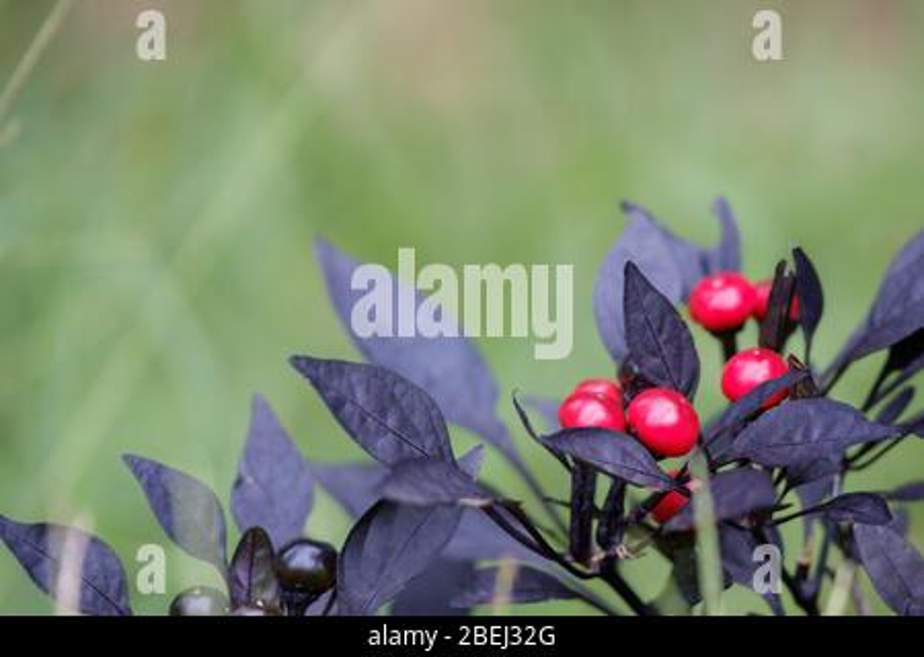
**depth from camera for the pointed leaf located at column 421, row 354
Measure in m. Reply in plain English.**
It's 0.42 m away.

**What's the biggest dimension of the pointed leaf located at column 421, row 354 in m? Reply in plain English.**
Somewhere around 0.05 m.

